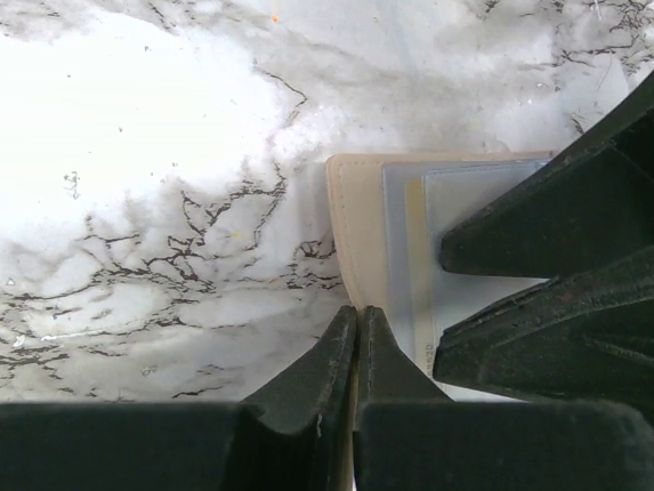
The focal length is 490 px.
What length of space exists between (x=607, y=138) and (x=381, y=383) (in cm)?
9.6

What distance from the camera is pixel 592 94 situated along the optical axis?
20.0 cm

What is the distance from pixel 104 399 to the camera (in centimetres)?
14.7

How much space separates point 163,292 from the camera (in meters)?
0.146

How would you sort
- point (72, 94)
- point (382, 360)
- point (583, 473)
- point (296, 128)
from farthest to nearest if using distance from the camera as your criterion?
1. point (296, 128)
2. point (72, 94)
3. point (382, 360)
4. point (583, 473)

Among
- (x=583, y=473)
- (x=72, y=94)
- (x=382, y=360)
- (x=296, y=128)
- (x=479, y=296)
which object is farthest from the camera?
(x=479, y=296)

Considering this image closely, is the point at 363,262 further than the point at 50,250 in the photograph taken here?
Yes

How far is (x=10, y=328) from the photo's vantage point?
5.29 inches

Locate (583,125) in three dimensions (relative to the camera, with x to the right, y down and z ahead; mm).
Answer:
(110, -52, 200)

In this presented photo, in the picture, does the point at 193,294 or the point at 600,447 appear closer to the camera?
the point at 600,447

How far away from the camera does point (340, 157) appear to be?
161mm

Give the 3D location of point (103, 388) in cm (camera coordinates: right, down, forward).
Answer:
(-6.1, 3.9, 14.3)

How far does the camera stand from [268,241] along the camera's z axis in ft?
0.511

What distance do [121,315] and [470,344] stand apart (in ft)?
0.311

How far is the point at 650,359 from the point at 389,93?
113 millimetres

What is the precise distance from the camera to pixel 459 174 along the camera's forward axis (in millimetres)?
175

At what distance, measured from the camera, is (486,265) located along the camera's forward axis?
15.9 centimetres

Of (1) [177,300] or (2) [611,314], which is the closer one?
(2) [611,314]

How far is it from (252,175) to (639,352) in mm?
113

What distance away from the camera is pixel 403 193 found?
0.167 metres

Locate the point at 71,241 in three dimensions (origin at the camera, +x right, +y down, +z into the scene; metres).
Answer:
(-0.066, -0.001, 0.137)
